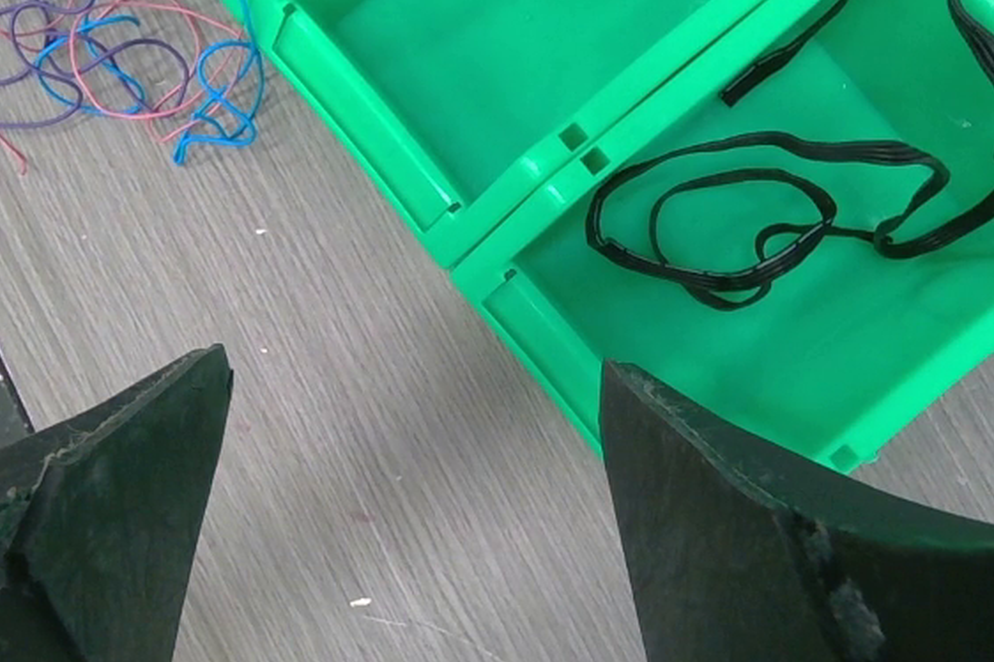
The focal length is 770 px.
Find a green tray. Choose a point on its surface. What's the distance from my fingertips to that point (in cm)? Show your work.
Where the fingertips would meet: at (409, 372), depth ≈ 14.9 cm
Green tray: at (819, 367), depth ≈ 26.8 cm
Ahead = object depth - fingertip depth = 26.8 - 14.9 = 11.9 cm
Right of the fingertips ≈ 14.2 cm
Down from the fingertips ≈ 1.2 cm
Straight-line distance = sqrt(ahead^2 + right^2 + down^2) = sqrt(11.9^2 + 14.2^2 + 1.2^2) = 18.6 cm
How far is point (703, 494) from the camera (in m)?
0.10
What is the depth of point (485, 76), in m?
0.31
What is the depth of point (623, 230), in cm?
30.0
